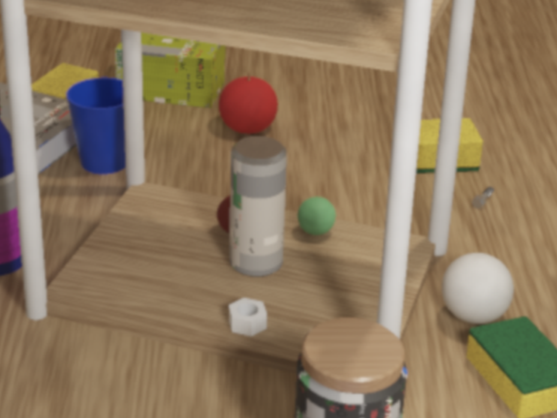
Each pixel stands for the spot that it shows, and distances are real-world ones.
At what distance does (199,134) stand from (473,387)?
530 millimetres

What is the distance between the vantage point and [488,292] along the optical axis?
3.865 feet

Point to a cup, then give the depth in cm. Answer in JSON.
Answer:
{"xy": [99, 125], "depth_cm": 139.1}

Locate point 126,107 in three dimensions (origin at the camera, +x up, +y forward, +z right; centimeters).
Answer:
(10.9, 134.2, -16.2)

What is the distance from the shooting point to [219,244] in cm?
129.4

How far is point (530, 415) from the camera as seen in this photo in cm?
110.5

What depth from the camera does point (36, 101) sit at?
151.4cm

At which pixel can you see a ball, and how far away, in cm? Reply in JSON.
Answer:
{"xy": [476, 288], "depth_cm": 117.8}

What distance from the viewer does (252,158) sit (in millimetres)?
1178

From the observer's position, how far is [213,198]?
1371 millimetres

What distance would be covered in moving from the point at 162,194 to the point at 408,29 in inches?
19.99

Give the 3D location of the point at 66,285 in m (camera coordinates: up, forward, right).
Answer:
(-0.075, 1.225, -0.206)

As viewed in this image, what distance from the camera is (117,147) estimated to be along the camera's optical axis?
141.8 cm

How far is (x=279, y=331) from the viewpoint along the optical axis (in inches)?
46.25
